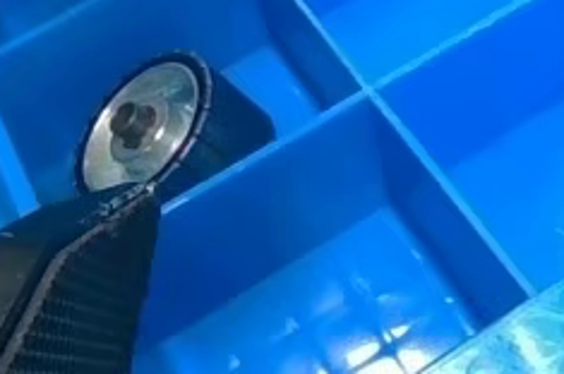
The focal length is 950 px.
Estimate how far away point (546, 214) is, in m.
0.185
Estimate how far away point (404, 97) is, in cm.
16.8
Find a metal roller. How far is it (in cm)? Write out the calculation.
Position in the image: (176, 123)
Edge pixels: (77, 177), (236, 88)
Size in the image = sqrt((236 - 77)^2 + (177 - 88)^2) = 182 px
Real size: about 3.6 cm
Distance from the camera = focal length * real size / size in the image = 950 * 3.6 / 182 = 18.8 cm
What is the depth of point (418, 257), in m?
0.183
